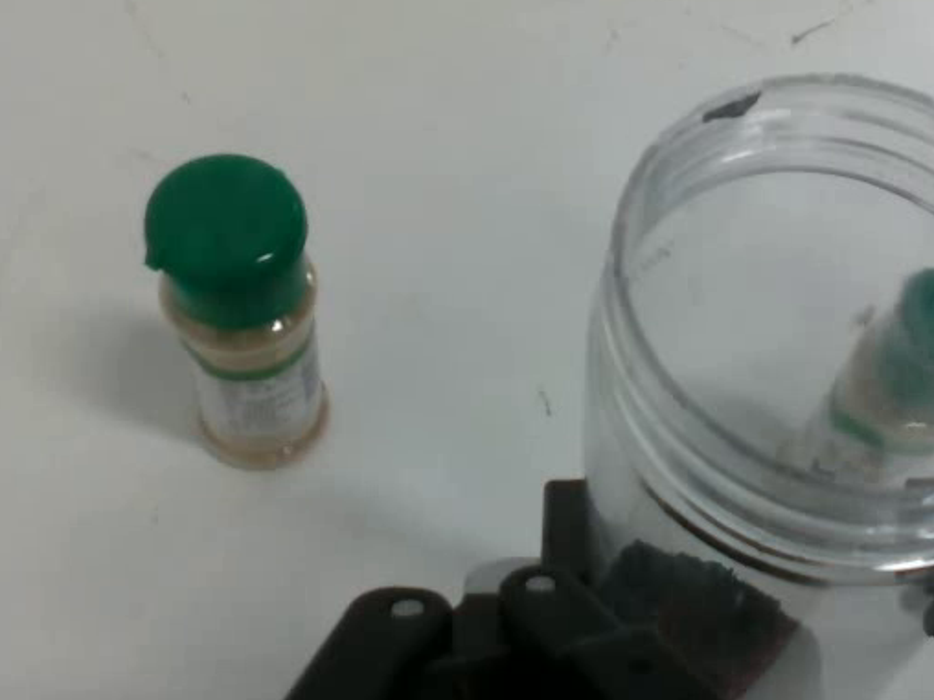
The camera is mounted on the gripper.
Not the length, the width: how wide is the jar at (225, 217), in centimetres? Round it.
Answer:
3 cm
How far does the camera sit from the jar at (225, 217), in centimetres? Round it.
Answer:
26 cm
